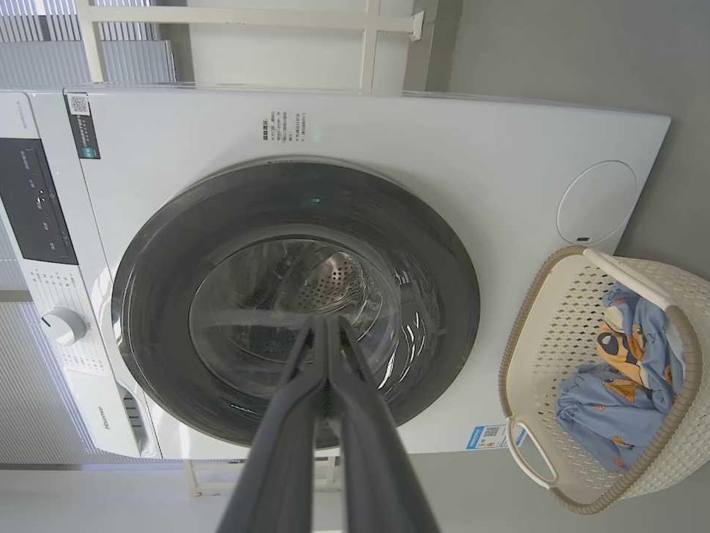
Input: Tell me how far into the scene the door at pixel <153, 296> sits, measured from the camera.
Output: 16.0 inches.
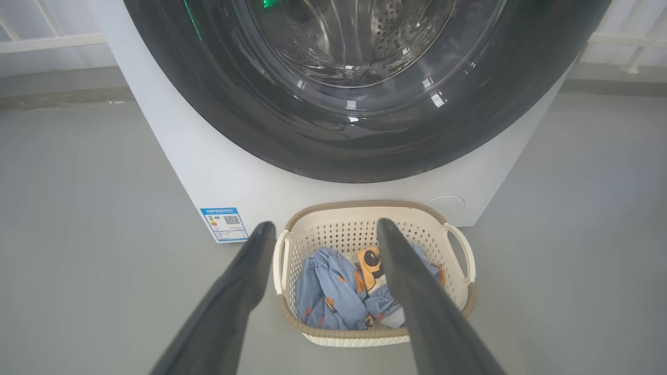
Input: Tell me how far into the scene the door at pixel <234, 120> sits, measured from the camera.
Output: 12.7 inches.
